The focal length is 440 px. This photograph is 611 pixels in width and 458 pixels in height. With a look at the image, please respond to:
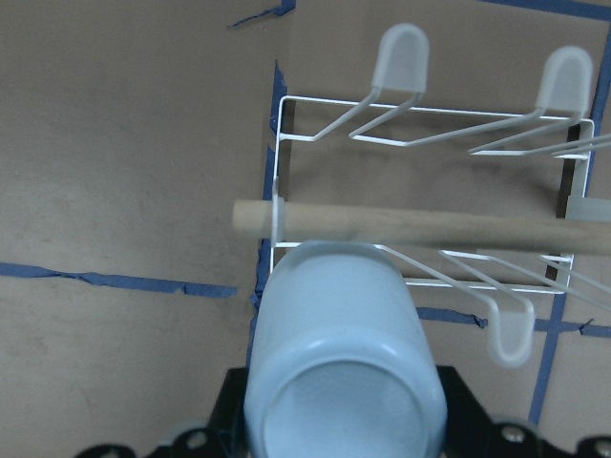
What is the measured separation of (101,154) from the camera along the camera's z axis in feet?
1.05

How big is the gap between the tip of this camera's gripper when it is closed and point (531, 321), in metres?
0.09

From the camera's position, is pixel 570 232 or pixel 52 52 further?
pixel 52 52

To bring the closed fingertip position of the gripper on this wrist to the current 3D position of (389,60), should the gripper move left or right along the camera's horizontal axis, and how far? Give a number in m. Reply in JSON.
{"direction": "right", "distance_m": 0.019}

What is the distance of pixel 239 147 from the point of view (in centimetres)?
32.2

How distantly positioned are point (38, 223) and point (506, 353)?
0.32 metres

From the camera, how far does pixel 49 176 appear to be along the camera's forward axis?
0.32m

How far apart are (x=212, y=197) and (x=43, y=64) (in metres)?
0.15

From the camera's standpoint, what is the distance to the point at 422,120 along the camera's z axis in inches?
12.78

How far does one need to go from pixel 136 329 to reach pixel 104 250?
6.6 cm

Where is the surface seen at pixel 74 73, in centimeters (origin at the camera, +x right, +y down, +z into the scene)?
(-16.6, -10.7, 30.9)

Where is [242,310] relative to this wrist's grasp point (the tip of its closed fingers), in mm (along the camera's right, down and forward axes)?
(-64, 6, 183)

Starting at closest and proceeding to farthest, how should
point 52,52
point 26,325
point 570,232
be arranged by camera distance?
point 570,232, point 52,52, point 26,325

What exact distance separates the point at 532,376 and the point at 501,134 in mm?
199

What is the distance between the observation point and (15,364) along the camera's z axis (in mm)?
341

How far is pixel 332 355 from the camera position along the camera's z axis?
119 millimetres

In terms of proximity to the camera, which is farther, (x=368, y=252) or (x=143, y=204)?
(x=143, y=204)

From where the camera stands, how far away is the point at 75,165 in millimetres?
319

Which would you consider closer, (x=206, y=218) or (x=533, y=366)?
(x=206, y=218)

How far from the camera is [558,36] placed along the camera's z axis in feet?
1.05

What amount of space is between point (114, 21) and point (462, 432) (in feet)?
1.06

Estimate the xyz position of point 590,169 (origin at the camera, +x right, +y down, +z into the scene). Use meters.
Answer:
(0.213, -0.043, 0.335)

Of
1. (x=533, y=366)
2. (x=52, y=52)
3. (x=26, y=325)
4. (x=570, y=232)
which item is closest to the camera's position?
(x=570, y=232)

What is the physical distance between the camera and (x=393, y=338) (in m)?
0.12

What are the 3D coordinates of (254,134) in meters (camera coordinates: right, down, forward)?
(-0.041, -0.067, 0.321)

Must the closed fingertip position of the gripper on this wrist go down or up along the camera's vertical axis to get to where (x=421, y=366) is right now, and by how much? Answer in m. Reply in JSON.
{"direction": "up", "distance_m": 0.021}

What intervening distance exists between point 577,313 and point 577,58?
0.26 meters
